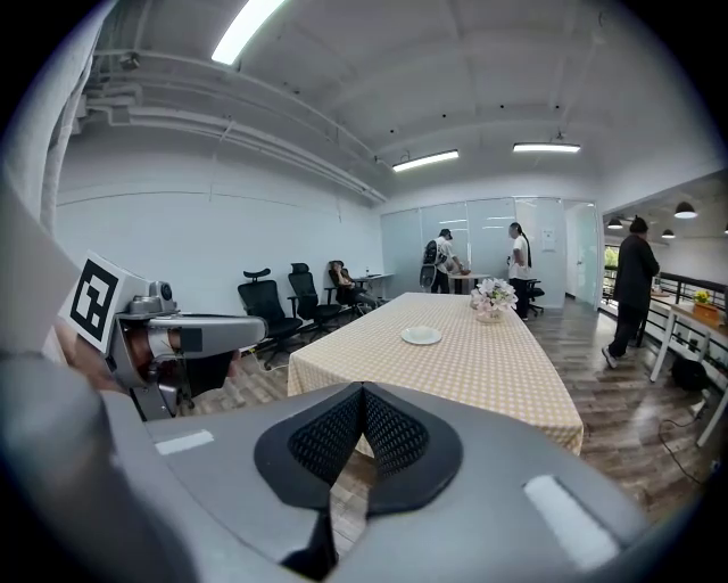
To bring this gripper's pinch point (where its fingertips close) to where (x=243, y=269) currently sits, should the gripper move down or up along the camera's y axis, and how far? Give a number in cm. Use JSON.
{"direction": "up", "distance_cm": 39.8}

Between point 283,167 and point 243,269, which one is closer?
point 243,269

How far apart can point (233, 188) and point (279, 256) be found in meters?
1.189

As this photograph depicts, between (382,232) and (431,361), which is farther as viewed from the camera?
(382,232)

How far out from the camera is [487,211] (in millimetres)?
3055

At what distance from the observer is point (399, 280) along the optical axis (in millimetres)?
4468

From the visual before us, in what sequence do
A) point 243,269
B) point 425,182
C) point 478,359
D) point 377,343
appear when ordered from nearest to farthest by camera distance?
point 478,359
point 377,343
point 243,269
point 425,182

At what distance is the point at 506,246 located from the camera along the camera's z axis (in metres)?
2.971

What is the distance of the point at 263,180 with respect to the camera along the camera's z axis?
6.977ft

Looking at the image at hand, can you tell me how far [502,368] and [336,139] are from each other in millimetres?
3687

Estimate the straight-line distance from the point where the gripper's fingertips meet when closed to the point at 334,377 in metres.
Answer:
0.393

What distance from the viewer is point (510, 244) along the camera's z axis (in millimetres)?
2923

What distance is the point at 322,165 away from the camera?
234.6 centimetres

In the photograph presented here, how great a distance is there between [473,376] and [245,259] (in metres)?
2.597

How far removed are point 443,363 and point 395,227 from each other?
4.354 metres

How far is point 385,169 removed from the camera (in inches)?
150.63

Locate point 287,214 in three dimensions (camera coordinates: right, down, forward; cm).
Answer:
(-126.9, -130.8, 250.3)

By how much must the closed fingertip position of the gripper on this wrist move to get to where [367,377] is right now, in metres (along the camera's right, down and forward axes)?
(0.014, 0.163, 0.320)

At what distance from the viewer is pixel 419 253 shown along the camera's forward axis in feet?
13.330

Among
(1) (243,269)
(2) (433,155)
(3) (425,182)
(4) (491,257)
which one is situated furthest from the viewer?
(3) (425,182)

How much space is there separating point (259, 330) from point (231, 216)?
2.583 meters

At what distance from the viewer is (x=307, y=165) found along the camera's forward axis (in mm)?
2228

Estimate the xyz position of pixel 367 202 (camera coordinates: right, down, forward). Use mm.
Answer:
(69, -2505, 4295)

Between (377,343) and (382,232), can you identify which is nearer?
(377,343)

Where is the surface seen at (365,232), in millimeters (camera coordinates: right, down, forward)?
(7, -1563, 4164)

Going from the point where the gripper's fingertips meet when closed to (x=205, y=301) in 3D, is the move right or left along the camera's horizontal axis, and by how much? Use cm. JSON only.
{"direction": "left", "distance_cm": 188.6}

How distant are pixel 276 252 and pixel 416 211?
333.9cm
